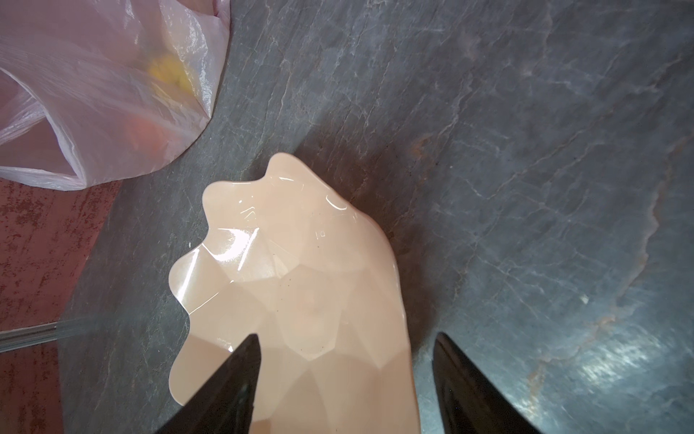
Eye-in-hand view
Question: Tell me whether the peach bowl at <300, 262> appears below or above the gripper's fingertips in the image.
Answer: above

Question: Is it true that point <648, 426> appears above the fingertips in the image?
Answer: no

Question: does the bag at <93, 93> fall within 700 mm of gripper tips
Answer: yes

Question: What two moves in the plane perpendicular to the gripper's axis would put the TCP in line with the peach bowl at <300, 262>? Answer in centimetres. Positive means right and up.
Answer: -4, -6

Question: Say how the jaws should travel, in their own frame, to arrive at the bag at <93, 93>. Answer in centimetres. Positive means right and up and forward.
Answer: -23, 8, 19

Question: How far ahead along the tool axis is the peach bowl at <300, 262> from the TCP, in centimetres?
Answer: 13

